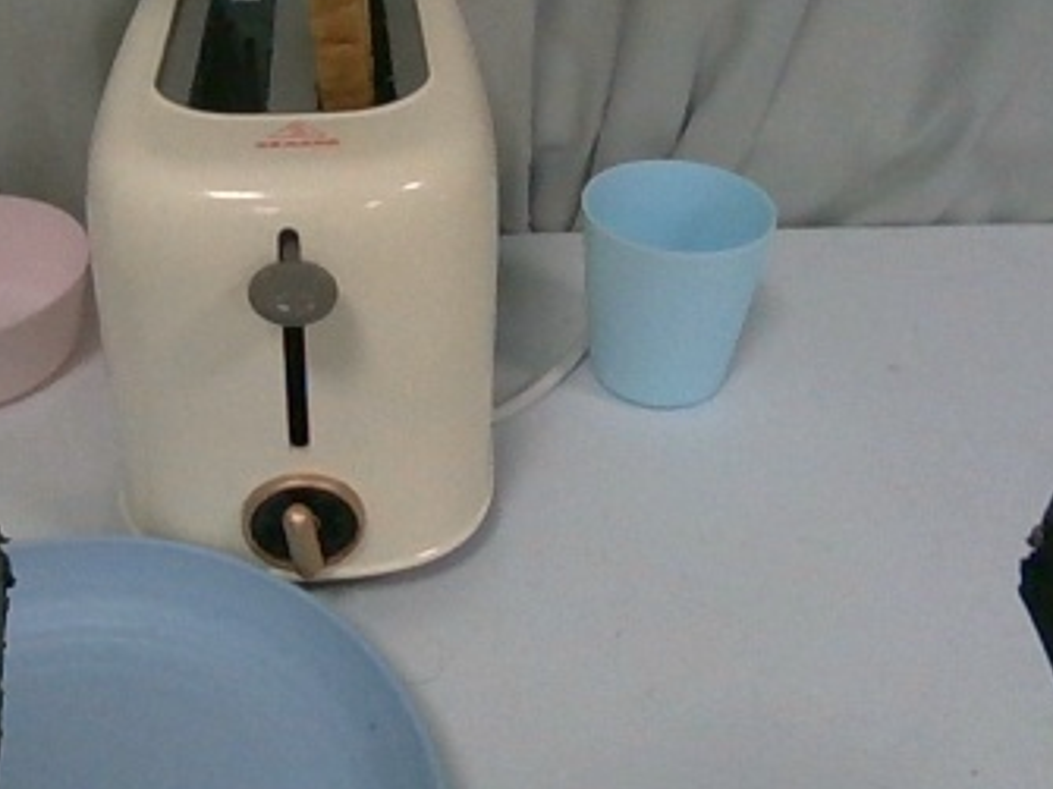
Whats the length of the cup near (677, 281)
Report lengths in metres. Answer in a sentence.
In real life, the cup near (677, 281) is about 0.104 metres long.
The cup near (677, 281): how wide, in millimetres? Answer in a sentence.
Measured across, the cup near (677, 281) comes to 67 millimetres.
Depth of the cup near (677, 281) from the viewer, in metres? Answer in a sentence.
Along the camera's viewing axis, the cup near (677, 281) is 0.478 metres out.
